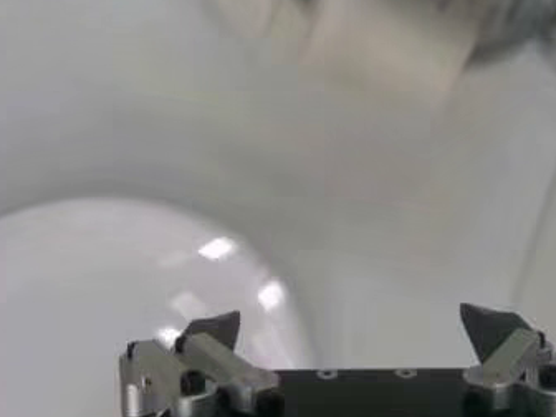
Input: How far back from the lens is the surface at (252, 348)? Answer in a sentence.
Output: I'd estimate 0.442 metres.
Input: How far back from the lens is the surface at (419, 91)? Answer in a sentence.
Output: I'd estimate 0.265 metres.
Input: How far back from the lens is the surface at (57, 386)? Answer in a sentence.
Output: I'd estimate 0.404 metres.
Input: How far back from the lens is the surface at (247, 297)? Answer in a sentence.
Output: I'd estimate 0.433 metres.
